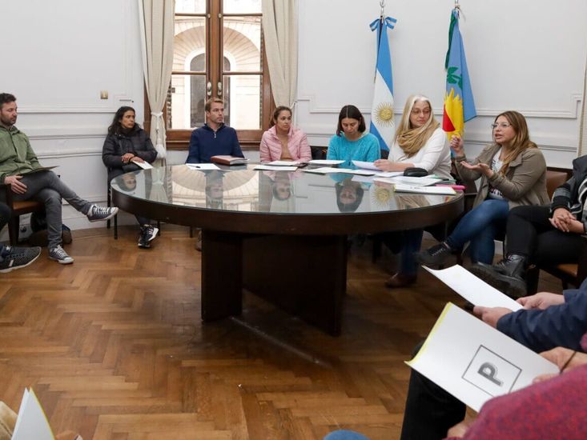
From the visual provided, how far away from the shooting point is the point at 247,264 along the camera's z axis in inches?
132

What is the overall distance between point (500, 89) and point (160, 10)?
121 inches

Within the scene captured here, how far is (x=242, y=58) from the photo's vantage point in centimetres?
589

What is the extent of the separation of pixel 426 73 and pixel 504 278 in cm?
288

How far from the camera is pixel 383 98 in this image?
541cm

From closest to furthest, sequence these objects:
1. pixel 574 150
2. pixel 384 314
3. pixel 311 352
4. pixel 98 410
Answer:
pixel 98 410 → pixel 311 352 → pixel 384 314 → pixel 574 150

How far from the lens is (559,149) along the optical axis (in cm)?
457

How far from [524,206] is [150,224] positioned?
2976 mm

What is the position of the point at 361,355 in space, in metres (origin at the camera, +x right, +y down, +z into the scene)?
(0.31, 0.63, 2.74)

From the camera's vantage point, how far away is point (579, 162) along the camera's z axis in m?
3.33

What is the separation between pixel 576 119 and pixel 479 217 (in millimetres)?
1544

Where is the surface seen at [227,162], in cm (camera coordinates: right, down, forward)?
(-46, -40, 405)

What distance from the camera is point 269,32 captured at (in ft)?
18.4

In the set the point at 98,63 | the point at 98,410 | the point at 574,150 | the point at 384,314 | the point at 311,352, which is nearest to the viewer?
the point at 98,410

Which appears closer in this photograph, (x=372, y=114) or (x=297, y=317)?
(x=297, y=317)

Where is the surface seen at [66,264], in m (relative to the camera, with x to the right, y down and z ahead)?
(-1.64, 0.32, 4.15)

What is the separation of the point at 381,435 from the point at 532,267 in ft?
5.01

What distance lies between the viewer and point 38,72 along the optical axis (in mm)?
4997

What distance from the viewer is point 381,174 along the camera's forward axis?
3.56m

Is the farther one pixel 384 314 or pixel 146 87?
pixel 146 87

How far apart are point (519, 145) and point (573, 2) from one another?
142cm

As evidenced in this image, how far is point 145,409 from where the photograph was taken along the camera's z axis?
2.18 m
